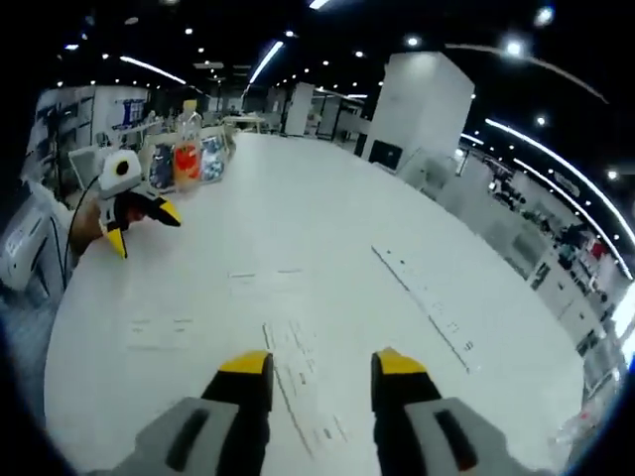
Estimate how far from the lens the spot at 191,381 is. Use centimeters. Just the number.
14.5
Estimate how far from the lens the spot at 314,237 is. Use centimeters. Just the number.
38.6
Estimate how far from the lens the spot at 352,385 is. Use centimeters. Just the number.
18.3
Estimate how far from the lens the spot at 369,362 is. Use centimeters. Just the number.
20.9
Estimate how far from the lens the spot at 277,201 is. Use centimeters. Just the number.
47.5
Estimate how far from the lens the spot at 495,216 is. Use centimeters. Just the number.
71.4
